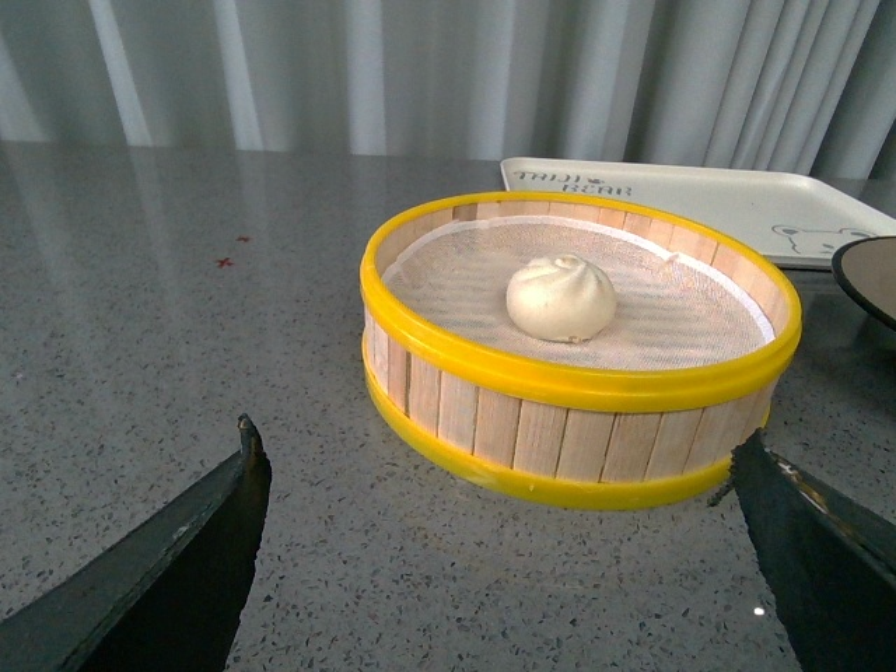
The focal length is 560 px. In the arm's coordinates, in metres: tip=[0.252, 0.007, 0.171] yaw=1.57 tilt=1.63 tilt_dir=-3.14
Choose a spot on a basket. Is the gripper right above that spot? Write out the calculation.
Basket: pixel (581, 422)
Where the gripper would land: below the picture
Gap right in the picture ~ 0.043 m
Gap up in the picture ~ 0.094 m
Picture right, in the arm's axes = (cos(yaw), sin(yaw)) = (cos(1.57), sin(1.57)) = (0.001, 1.000)
Picture up, in the arm's axes = (-sin(yaw), cos(yaw)) = (-1.000, 0.001)
Move = gap right * picture right + gap up * picture up = 0.043 * (0.001, 1.000) + 0.094 * (-1.000, 0.001) = (-0.094, 0.043) m
Goal = tip + move = (0.252, 0.007) + (-0.094, 0.043) = (0.158, 0.050) m
Distance to move = sqrt((-0.094)**2 + 0.043**2) = 0.103 m
Lined up (within 0.02 m)? 0.103 >= 0.02, so no
